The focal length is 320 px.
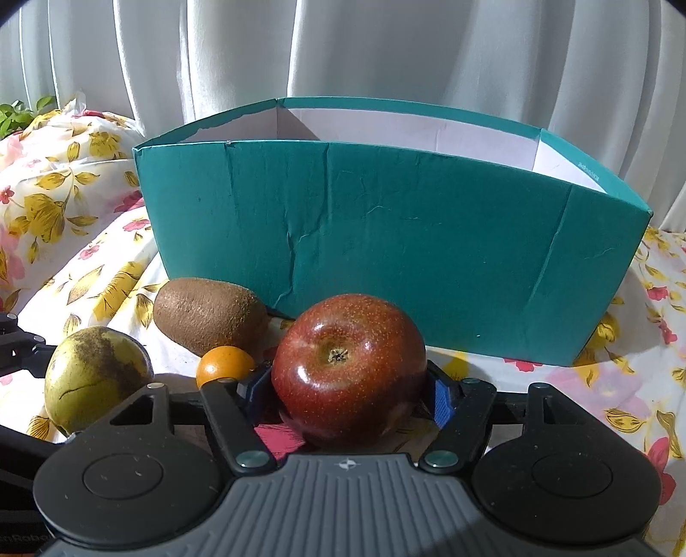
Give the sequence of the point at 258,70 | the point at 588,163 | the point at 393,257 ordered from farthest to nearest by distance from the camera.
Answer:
the point at 258,70 > the point at 588,163 > the point at 393,257

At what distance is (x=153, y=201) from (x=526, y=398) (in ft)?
0.679

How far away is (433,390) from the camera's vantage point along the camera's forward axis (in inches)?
4.20

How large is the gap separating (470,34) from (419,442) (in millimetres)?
426

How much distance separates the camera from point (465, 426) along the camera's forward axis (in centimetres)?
6.8

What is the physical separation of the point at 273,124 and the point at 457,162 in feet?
0.868

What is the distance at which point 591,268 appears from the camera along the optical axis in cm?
12.2

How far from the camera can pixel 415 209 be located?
0.128 m

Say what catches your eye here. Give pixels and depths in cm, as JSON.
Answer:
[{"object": "brown kiwi", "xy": [210, 314], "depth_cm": 15.3}, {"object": "teal box", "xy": [386, 236], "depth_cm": 14.0}, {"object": "red apple", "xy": [350, 369], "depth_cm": 10.0}, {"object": "small orange fruit", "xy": [225, 365], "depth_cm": 12.7}]

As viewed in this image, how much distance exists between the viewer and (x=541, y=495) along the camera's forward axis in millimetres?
40

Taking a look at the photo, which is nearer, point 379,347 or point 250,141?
point 379,347

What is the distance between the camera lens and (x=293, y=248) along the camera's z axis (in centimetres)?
15.7

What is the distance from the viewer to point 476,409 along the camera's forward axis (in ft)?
0.246

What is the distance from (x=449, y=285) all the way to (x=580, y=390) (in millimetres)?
111

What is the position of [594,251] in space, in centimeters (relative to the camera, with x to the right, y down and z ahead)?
(11.6, -1.8, 11.6)

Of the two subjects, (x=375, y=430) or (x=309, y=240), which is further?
(x=309, y=240)

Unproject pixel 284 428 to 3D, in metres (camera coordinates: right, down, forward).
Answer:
(-0.029, 0.065, 0.137)

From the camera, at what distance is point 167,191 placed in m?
0.155
